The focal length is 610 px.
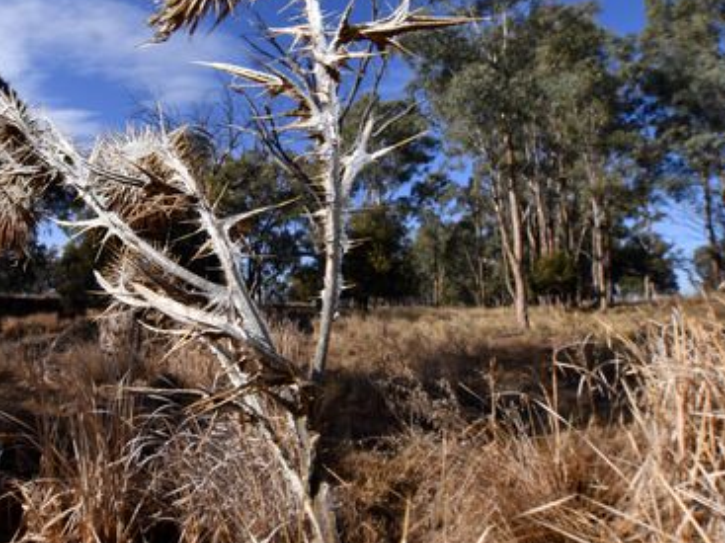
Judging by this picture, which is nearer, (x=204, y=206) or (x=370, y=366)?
(x=204, y=206)

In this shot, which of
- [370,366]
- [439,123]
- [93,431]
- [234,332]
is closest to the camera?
[234,332]

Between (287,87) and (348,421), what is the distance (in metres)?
4.21

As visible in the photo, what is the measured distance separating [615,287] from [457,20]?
3706 centimetres

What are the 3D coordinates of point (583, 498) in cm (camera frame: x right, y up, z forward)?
(89, -95, 268)

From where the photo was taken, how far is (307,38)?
2250 millimetres

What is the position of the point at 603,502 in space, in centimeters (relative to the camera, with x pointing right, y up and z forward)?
(99, -98, 274)

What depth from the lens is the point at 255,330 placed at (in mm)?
2001

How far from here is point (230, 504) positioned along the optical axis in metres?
3.40

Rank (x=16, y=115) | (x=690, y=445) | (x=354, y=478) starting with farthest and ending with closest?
(x=354, y=478), (x=16, y=115), (x=690, y=445)

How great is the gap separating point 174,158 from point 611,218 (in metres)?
29.3

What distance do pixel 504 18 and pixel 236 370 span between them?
20511 mm

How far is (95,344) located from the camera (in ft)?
20.9

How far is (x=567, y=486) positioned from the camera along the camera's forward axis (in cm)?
281

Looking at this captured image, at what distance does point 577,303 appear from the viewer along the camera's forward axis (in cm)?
2518

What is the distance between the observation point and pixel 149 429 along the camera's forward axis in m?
4.00

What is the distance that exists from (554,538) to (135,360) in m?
3.91

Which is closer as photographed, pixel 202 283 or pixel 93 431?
pixel 202 283

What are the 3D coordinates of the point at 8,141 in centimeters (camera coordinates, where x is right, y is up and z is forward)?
(-192, 72, 308)

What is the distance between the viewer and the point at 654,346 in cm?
281

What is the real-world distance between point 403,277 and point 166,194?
23412 millimetres

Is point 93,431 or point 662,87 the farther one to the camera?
point 662,87

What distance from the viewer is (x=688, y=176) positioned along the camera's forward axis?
2195cm
